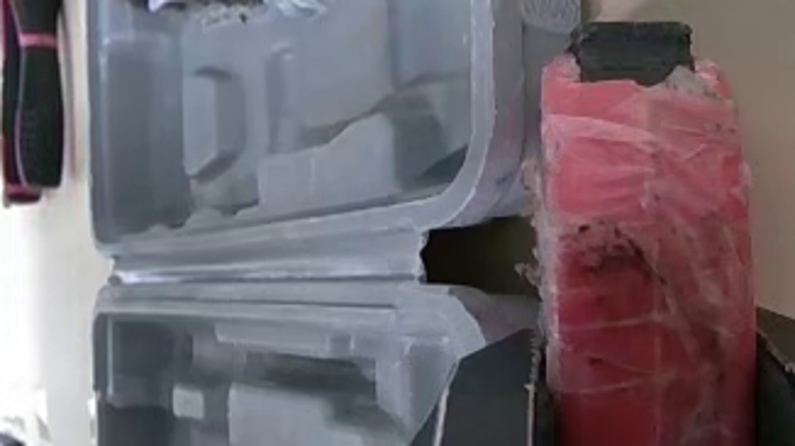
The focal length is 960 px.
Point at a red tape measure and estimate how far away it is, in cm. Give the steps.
Position in the image: (647, 269)
Endpoints: (547, 336), (756, 323)
Span in the image = sqrt((756 - 547)^2 + (336 - 323)^2) = 209 px
True span: about 1.8 cm
Distance = focal length * true span / span in the image = 960 * 1.8 / 209 = 8.3 cm
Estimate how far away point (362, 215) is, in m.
0.152
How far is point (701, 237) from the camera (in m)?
0.080
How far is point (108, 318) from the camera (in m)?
0.266
